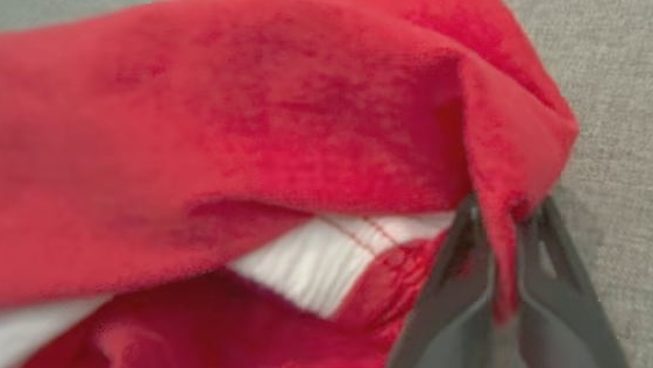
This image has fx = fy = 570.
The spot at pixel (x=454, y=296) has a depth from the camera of 77 mm.
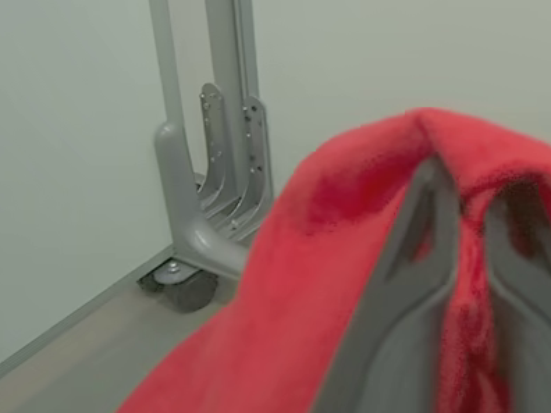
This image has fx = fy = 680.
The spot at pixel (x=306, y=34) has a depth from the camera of 861 mm.
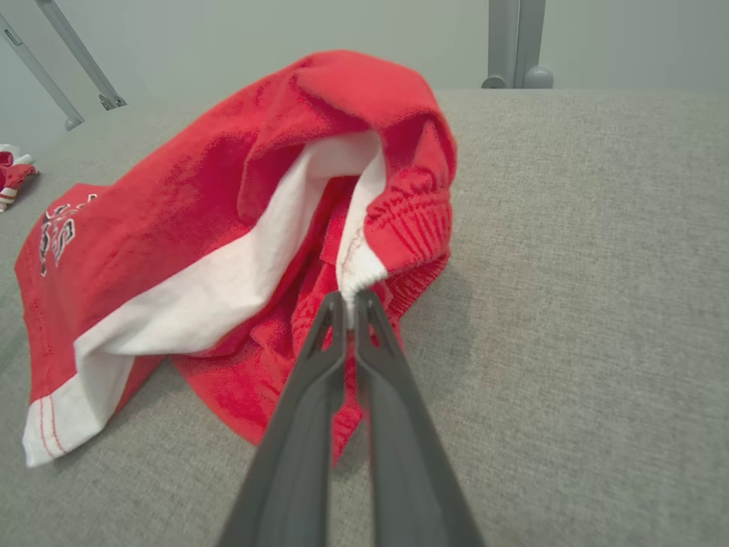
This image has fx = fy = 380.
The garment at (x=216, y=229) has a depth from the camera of 148 mm.
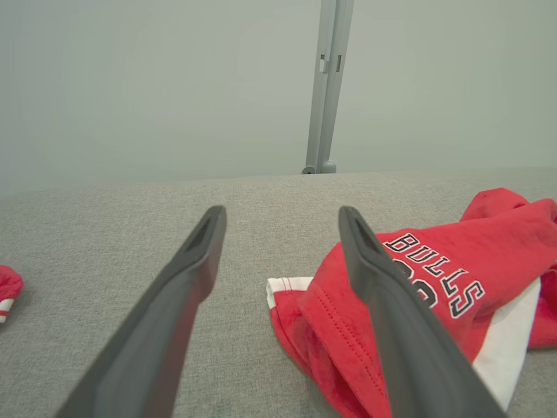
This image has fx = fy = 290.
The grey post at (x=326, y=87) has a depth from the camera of 642 mm.
